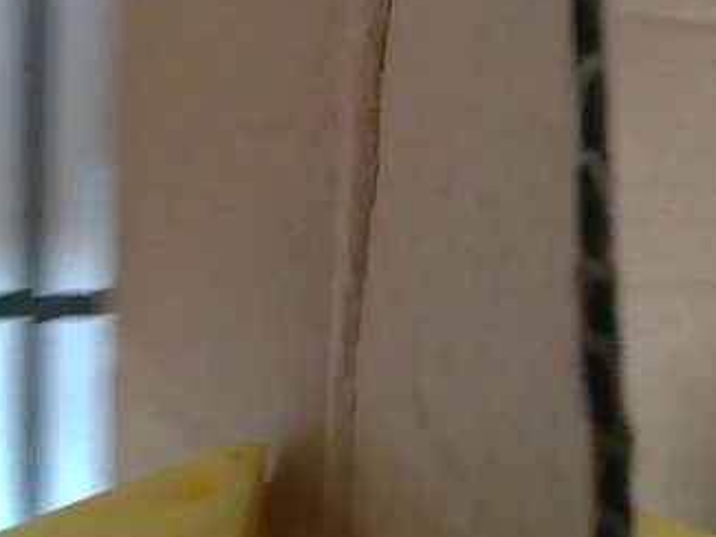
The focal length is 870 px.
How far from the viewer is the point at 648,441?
16.8 cm

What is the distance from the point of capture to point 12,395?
0.420 feet

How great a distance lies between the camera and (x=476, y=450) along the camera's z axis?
0.06 m

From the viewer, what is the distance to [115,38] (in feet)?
0.40

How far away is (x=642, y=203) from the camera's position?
156mm

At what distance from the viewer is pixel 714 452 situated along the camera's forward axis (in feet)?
0.57

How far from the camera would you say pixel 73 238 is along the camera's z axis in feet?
0.41

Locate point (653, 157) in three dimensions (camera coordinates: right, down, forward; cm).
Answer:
(5.3, -2.0, 15.5)

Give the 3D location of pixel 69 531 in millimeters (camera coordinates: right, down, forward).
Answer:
(-24, 22, 74)

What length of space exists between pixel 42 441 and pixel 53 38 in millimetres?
59

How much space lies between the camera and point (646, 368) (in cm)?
16.4

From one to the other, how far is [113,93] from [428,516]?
0.08 metres

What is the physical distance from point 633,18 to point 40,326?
0.358 feet

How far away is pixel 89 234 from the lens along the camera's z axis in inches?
4.98

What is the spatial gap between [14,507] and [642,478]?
11.0 cm

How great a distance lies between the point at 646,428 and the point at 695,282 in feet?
0.09

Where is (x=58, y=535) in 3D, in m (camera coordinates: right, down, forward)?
(-0.025, 0.022, 0.074)
